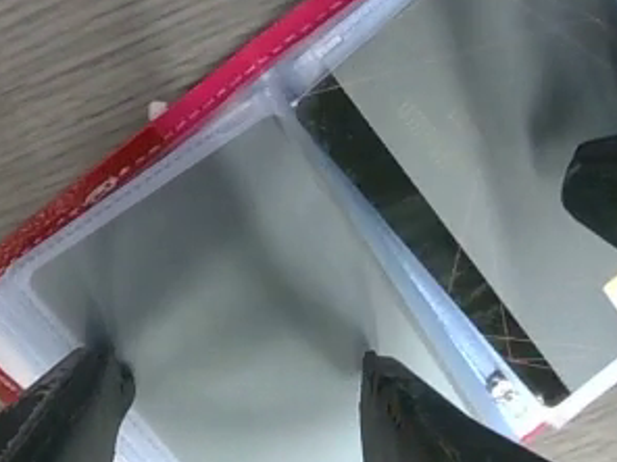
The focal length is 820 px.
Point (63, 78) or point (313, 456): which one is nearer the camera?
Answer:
point (63, 78)
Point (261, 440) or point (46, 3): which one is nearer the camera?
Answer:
point (46, 3)
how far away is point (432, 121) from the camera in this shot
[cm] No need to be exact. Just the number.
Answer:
15
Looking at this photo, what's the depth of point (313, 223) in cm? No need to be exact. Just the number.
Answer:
15
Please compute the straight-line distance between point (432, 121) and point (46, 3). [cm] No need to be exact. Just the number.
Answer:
7
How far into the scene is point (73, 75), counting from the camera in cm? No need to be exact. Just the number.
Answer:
14
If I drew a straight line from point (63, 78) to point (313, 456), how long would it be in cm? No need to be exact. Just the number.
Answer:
9
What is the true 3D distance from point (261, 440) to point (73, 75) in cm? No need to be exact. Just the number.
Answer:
8
